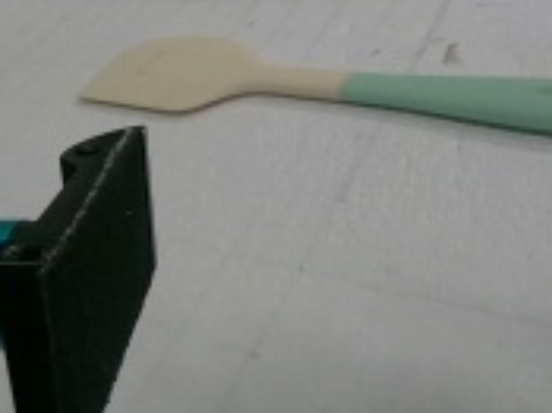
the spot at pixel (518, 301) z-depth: 0.142 m
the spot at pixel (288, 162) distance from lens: 0.194 m
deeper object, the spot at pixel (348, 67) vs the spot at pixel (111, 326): the spot at pixel (348, 67)
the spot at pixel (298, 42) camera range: 0.237 m
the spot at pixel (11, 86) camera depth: 0.277 m
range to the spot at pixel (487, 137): 0.177 m
